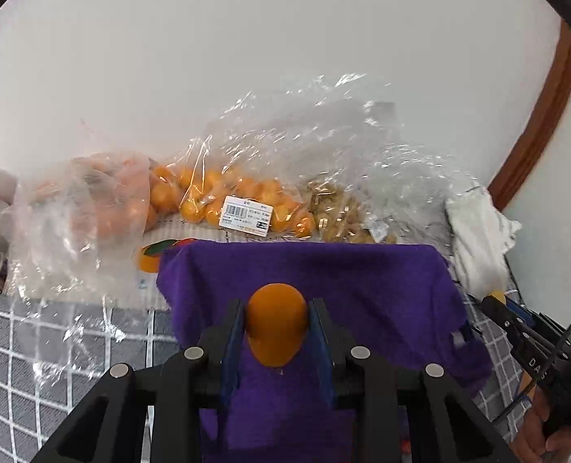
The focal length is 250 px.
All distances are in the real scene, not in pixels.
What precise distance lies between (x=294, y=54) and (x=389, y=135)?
181 mm

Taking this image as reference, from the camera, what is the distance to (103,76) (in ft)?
0.683

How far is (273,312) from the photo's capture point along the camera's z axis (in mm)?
103

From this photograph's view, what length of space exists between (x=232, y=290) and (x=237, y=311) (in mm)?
139

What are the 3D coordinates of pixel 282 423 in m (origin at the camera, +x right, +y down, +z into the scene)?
(-0.001, 0.161, 0.166)

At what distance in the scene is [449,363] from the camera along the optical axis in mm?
230

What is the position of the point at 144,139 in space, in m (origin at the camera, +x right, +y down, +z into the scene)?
(-0.191, -0.128, 0.287)

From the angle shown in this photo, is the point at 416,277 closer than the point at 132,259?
No

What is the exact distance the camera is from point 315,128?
0.308 metres

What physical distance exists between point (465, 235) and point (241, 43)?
0.436 m

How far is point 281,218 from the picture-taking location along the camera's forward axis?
300 millimetres

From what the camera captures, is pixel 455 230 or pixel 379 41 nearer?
pixel 379 41

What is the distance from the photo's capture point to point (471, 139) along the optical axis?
1.293ft

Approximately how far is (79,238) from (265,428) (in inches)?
9.39

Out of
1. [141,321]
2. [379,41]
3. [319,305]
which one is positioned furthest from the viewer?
[379,41]

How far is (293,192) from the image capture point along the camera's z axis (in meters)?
0.325

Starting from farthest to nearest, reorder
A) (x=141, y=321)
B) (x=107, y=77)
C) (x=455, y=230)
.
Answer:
(x=455, y=230), (x=107, y=77), (x=141, y=321)

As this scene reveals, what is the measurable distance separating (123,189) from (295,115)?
221 millimetres

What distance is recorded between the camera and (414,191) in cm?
37.4

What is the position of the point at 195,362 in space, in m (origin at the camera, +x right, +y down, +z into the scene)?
(-0.028, 0.042, 0.068)

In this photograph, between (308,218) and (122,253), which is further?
(308,218)

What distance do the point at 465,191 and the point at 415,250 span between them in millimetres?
280

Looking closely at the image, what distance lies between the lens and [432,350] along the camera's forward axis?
0.241m
